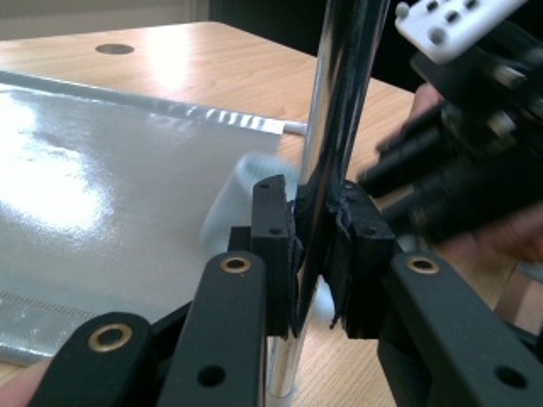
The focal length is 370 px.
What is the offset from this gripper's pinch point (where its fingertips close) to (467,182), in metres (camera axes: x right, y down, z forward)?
(0.075, -0.011, 0.045)

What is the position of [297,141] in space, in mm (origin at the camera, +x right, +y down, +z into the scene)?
(24, -58, 344)

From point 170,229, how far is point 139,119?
0.16 meters

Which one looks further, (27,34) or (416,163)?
(27,34)

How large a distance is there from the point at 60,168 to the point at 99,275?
113mm

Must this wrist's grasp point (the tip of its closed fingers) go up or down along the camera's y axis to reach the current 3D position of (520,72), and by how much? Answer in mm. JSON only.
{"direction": "up", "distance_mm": 46}

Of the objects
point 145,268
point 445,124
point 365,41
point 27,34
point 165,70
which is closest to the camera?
point 365,41

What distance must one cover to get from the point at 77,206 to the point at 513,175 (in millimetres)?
241

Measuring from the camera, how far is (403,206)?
0.581 feet

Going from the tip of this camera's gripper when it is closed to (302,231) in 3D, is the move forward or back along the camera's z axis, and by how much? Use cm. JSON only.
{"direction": "back", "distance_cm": 1.9}

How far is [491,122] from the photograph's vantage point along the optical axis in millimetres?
151

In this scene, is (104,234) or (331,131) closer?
(331,131)

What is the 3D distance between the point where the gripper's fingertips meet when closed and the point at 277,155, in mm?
211

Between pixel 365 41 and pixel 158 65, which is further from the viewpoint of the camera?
pixel 158 65

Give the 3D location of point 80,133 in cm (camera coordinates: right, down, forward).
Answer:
(-16.2, -6.0, 30.9)

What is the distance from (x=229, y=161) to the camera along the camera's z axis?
0.990 ft

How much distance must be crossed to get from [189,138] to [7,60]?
273mm

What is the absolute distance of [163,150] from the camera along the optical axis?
11.94 inches

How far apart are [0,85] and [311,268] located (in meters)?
0.41

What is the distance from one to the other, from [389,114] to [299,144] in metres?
0.15

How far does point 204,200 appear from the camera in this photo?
257 millimetres

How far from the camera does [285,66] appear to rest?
52.2 cm

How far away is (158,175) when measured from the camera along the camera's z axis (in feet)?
0.90

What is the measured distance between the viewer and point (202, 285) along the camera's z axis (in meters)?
0.07

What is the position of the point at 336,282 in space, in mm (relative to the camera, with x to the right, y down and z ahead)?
(16, 19, 89)

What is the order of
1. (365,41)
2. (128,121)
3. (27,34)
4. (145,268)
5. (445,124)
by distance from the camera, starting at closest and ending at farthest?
(365,41)
(445,124)
(145,268)
(128,121)
(27,34)

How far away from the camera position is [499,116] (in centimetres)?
14.7
